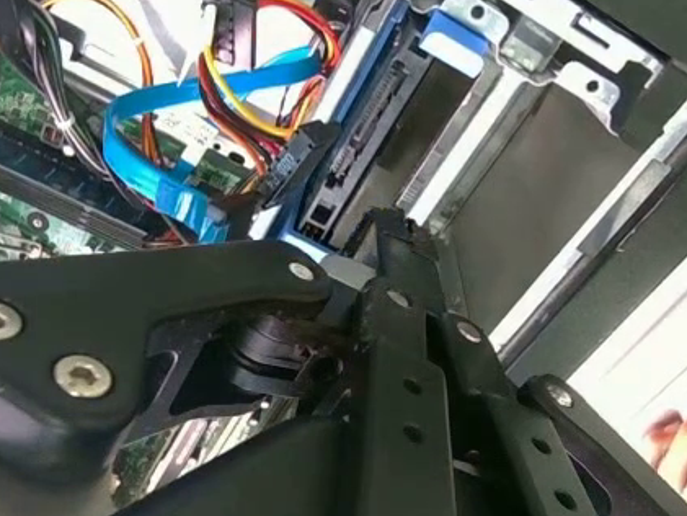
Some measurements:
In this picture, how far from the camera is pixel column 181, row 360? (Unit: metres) About 0.097 meters
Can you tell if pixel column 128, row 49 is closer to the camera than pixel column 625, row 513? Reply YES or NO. NO
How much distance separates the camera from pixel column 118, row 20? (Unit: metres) About 0.313 meters
